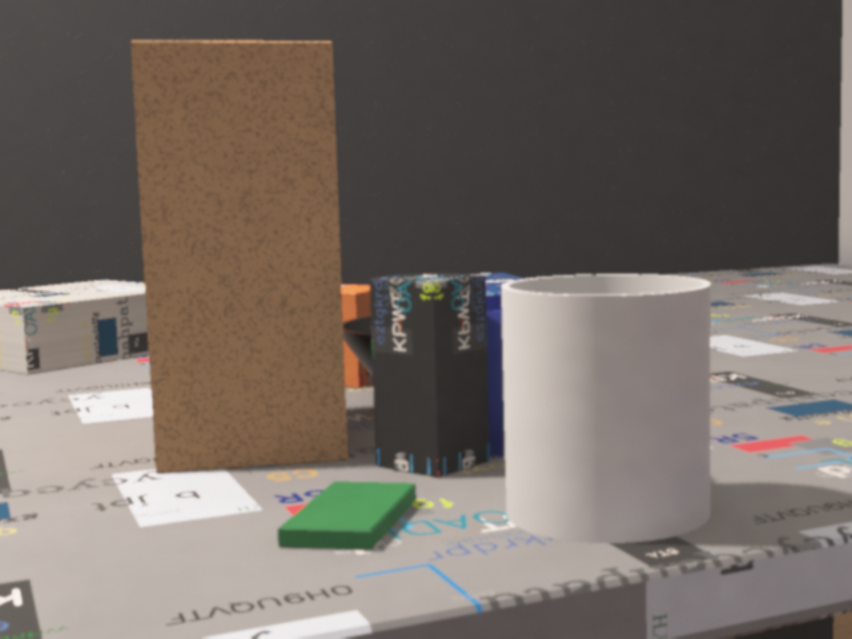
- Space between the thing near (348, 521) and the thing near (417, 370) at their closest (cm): 4
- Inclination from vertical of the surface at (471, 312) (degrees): 0
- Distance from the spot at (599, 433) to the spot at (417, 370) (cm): 13
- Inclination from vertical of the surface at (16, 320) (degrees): 0
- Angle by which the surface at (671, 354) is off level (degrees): 90
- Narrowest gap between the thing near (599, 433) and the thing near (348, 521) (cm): 4
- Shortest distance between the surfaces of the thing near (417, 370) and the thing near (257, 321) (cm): 2
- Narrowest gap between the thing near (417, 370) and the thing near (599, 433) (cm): 4
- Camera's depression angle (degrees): 7
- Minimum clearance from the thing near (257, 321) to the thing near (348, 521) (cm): 7
